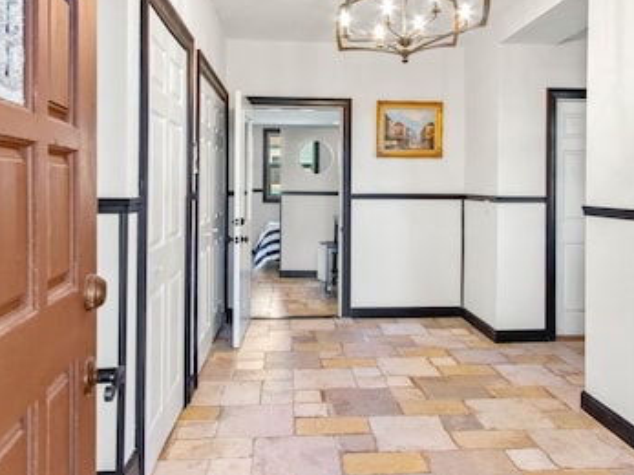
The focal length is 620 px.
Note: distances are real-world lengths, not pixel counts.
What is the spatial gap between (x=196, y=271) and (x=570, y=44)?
11.0ft

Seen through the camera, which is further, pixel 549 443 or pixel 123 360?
pixel 549 443

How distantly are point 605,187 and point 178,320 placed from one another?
2.32m

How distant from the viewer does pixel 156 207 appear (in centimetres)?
266

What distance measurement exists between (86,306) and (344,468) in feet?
6.21

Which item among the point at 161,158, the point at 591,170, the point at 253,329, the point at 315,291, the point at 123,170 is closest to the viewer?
the point at 123,170

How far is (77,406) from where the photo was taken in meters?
1.19

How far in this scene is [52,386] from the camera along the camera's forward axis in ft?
3.49

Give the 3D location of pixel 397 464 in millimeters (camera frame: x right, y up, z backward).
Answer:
(361, -997, -2827)

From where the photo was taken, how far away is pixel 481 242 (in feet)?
17.0

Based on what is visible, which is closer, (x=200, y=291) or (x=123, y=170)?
(x=123, y=170)

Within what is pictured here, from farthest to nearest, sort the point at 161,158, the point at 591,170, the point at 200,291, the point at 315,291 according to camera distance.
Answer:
1. the point at 315,291
2. the point at 200,291
3. the point at 591,170
4. the point at 161,158

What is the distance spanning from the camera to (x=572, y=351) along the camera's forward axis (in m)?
4.68

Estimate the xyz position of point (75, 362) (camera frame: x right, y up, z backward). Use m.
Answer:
(-0.44, -0.22, -1.18)

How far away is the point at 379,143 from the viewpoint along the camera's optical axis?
554cm

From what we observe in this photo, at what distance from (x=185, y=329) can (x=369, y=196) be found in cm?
261

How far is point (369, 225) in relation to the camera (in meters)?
5.62

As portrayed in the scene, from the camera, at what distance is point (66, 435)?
1.15 metres

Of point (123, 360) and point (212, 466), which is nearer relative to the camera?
point (123, 360)

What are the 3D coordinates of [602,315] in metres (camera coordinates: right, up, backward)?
(1.50, -0.40, -3.23)

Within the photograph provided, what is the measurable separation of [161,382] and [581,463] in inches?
75.8

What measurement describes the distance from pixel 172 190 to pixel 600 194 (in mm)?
2220

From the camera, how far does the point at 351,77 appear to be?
216 inches
